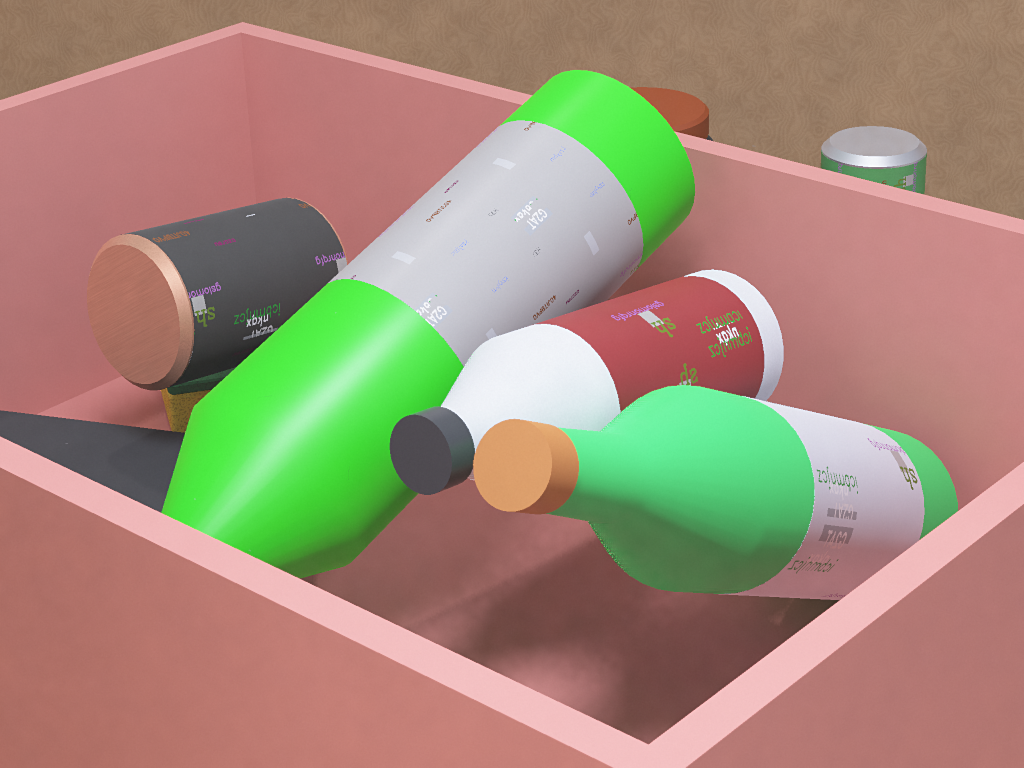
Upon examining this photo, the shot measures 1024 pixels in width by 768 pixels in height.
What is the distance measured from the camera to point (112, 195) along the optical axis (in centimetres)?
112.2

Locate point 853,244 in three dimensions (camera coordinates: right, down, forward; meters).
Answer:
(0.150, -0.061, 0.933)

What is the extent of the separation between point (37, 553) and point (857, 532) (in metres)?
0.31

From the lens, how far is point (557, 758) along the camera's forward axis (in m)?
0.57

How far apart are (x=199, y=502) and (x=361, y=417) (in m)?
0.07

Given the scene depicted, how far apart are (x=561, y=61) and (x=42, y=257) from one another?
1.594 ft

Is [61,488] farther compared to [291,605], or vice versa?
[61,488]

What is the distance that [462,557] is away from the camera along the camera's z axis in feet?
3.21

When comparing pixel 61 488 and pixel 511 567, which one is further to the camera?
pixel 511 567

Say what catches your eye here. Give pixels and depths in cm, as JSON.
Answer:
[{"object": "can", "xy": [207, 288], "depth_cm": 97.0}]

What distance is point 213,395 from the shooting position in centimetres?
83.0

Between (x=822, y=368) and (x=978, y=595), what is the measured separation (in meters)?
0.31

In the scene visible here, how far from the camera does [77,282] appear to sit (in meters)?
1.12

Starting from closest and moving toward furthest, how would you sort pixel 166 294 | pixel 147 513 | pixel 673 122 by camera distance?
pixel 147 513
pixel 166 294
pixel 673 122

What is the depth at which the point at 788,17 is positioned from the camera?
1403 mm

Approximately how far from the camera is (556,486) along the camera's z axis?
682 millimetres

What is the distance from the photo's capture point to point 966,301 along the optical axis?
904 mm

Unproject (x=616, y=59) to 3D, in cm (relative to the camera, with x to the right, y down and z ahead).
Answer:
(7.1, -22.2, 145.3)
